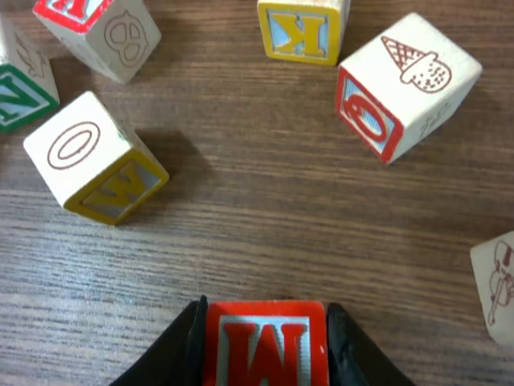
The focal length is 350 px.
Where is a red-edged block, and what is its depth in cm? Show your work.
Pixel: (267, 341)
Edges: (206, 343), (327, 343)
Size in pixels = 327 - 206 = 121 px
Physical size ≈ 2.9 cm
Distance = focal length × physical size / size in pixels = 350 × 2.9 / 121 = 8.4 cm
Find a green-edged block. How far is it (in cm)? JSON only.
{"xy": [0, 97], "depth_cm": 13.9}
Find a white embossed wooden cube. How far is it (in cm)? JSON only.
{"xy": [407, 78], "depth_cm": 10.3}
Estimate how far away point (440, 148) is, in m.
0.126
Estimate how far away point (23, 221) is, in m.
0.140
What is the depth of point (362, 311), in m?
0.112
